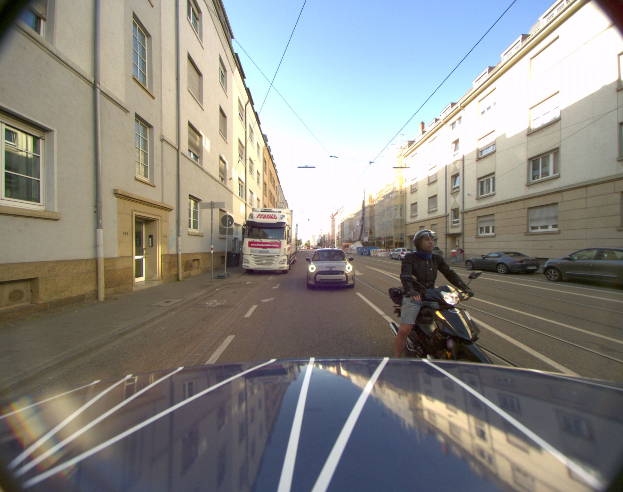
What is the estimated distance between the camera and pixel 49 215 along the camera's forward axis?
457 cm

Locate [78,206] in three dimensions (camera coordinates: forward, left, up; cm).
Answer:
(512, 549, 97)

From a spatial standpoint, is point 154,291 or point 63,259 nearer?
point 63,259

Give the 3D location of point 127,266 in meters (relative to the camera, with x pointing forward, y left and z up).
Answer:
(6.51, 5.51, -0.53)

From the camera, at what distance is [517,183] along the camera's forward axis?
1507 centimetres

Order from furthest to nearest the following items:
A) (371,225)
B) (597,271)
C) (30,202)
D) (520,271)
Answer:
(371,225), (520,271), (597,271), (30,202)

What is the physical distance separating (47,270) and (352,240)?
6206 centimetres

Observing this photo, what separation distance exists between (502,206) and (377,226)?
21.7 m

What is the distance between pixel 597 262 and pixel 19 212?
16842 millimetres

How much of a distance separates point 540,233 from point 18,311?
864 inches

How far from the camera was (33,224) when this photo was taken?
167 inches

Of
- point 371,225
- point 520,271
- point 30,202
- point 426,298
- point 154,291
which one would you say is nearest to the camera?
point 426,298

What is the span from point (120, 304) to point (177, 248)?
135 inches

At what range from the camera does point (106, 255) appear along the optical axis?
19.3 ft

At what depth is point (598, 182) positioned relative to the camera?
10840 millimetres

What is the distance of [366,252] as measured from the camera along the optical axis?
121 feet

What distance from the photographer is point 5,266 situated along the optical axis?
3875mm

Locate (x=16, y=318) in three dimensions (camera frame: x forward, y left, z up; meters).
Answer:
(4.03, 5.46, -1.29)

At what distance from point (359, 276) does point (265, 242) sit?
523cm

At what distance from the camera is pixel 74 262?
5.05 meters

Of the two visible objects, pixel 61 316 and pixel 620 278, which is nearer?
pixel 61 316

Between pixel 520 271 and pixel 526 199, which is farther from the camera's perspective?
pixel 526 199

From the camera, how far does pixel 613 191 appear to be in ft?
34.1
